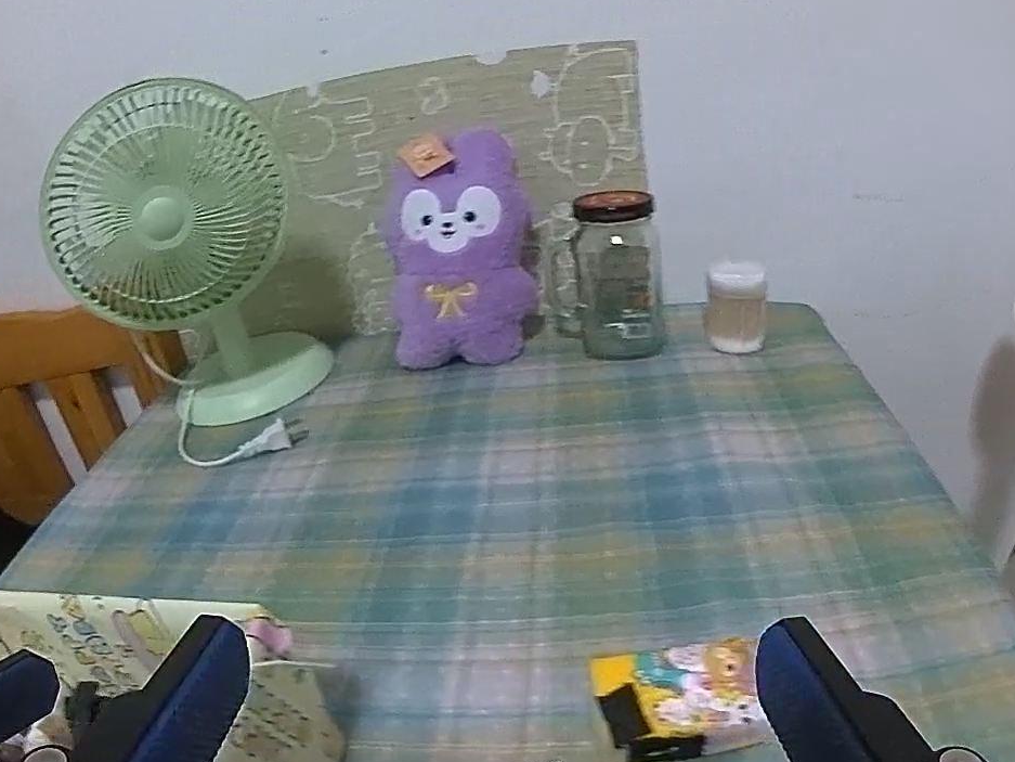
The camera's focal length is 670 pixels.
Can you tell me whether the green fan or the plush toy is closer to the camera?
Answer: green fan
Looking at the picture, what's the actual width of the plush toy? I need it in metres. Just the number.
Answer: 0.12
Could you tell me how far apart the green fan at <166, 190> and the plush toy at <454, 223> really are? I need it in metres. Just the number.
Answer: 0.25
